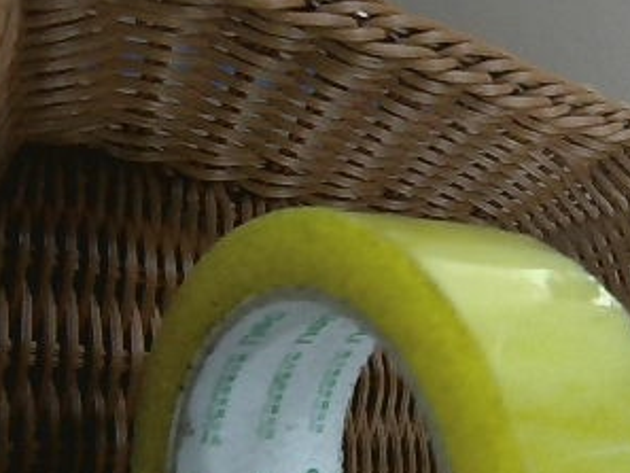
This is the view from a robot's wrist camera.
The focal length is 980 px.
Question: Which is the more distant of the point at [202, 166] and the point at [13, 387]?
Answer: the point at [202, 166]

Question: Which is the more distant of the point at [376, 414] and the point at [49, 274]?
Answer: the point at [376, 414]

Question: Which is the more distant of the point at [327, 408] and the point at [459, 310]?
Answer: the point at [327, 408]

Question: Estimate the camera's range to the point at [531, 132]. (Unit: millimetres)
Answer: 280 mm from the camera.

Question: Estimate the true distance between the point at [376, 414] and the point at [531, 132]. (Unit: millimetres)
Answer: Estimated: 92 mm.

